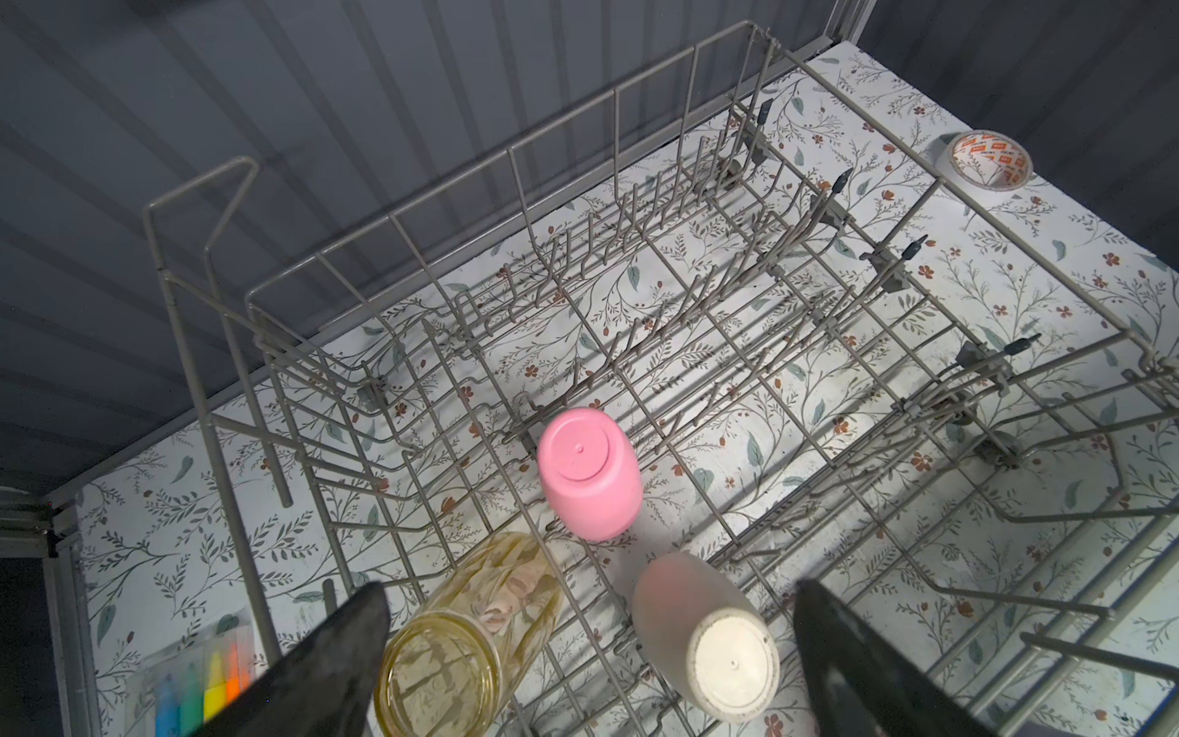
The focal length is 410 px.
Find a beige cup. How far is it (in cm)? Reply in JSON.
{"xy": [706, 640], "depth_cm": 22.5}
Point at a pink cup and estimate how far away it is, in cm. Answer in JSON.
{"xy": [591, 479], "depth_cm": 26.2}
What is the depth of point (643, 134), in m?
0.583
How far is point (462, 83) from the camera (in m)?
0.392
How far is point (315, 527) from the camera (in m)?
0.406
